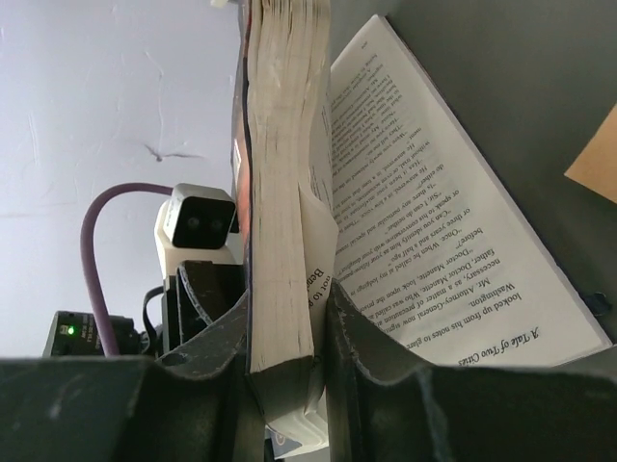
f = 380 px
depth at the spot at x=560, y=172:
0.13 m
greater camera distance (the spot at x=45, y=44, the spot at x=141, y=281):
The spot at x=141, y=281
the spot at x=315, y=49 or the spot at x=529, y=65 in front:
The spot at x=315, y=49
the spot at x=412, y=112 depth:
0.20 m
dist the spot at x=45, y=44 to the spot at x=560, y=172:
0.65 m
the spot at x=610, y=209 depth from viewpoint:
0.12 m
